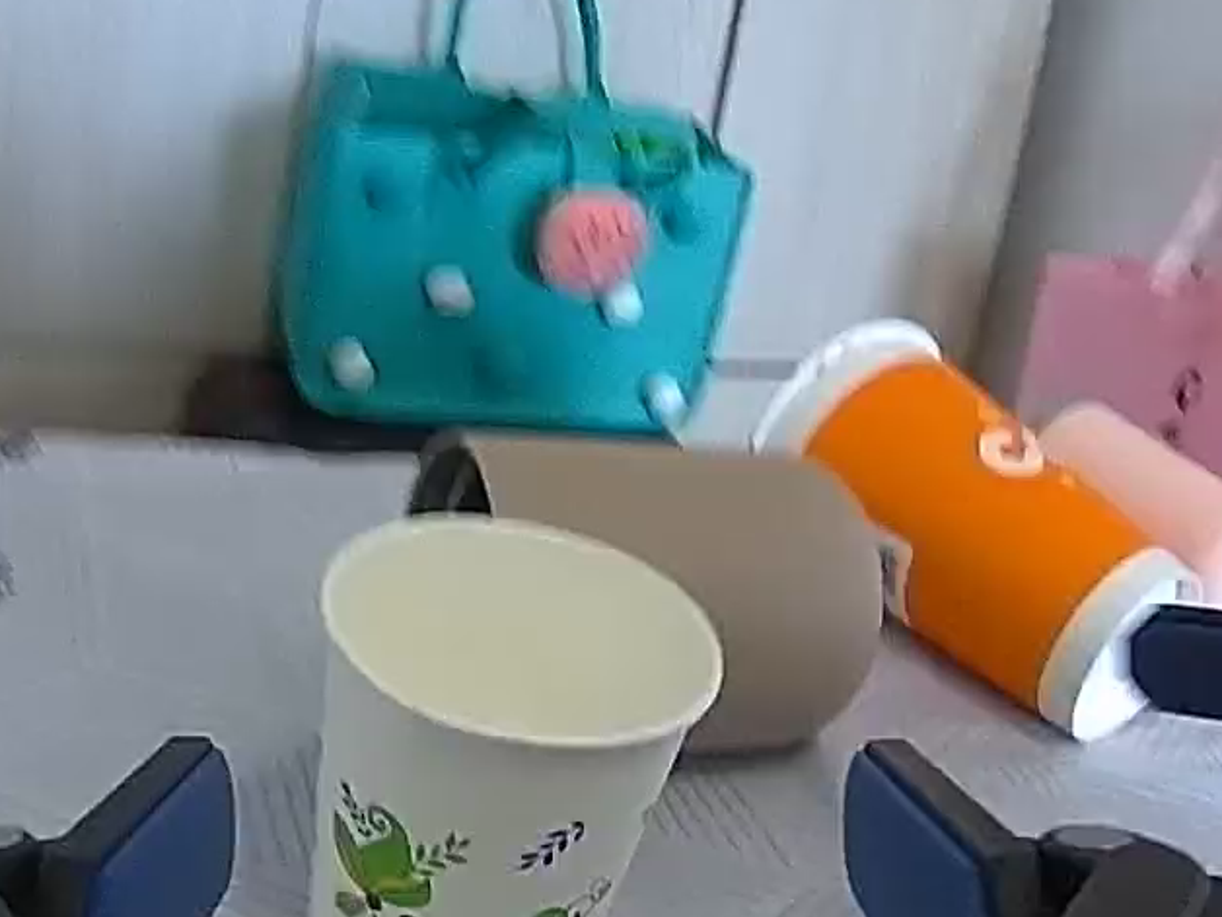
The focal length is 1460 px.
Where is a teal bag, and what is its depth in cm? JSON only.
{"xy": [479, 257], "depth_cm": 91.5}
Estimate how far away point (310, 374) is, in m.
0.936
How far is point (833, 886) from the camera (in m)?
0.311
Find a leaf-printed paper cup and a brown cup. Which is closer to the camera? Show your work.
Leaf-printed paper cup: pixel (522, 680), depth ≈ 24.5 cm
Brown cup: pixel (759, 538), depth ≈ 33.1 cm
Depths: 24.5 < 33.1
Answer: leaf-printed paper cup
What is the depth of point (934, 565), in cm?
41.2
